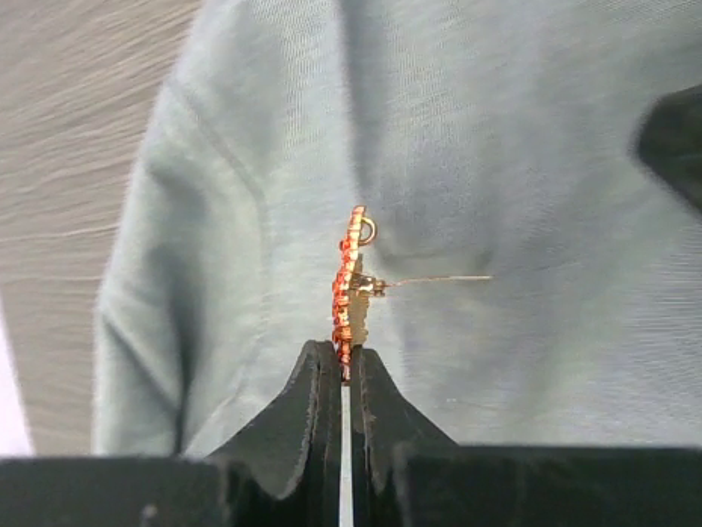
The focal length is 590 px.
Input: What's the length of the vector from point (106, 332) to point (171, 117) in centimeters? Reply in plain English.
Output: Close to 8.1 centimeters.
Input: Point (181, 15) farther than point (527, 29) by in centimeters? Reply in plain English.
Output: I'd say 7.8 centimeters.
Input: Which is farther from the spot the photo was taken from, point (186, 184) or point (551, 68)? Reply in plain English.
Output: Point (186, 184) is the more distant one.
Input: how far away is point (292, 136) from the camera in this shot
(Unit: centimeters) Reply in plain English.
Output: I'd say 20.8 centimeters.
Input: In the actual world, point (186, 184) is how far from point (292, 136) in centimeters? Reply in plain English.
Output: approx 4.0 centimeters
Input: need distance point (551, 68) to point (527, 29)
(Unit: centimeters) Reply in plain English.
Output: Around 1.2 centimeters, point to point.
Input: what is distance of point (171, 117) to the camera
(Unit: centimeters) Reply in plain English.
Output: 19.7 centimeters, roughly.
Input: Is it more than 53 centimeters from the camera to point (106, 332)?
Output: No.
